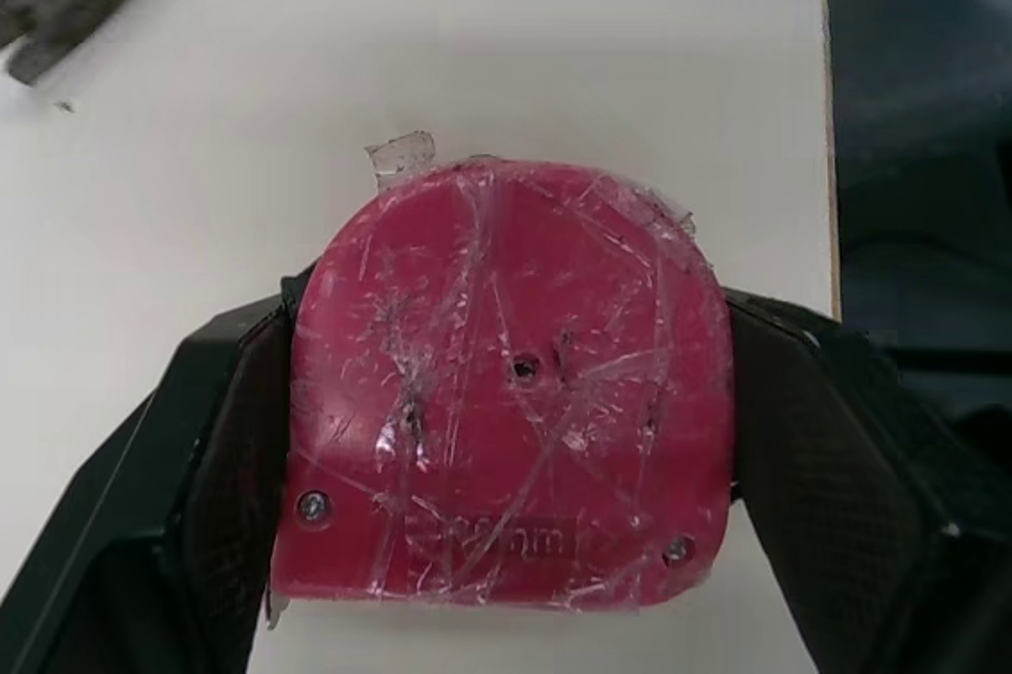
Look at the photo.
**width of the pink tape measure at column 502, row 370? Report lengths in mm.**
54 mm

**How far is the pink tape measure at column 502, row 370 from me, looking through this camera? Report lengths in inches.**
3.3 in

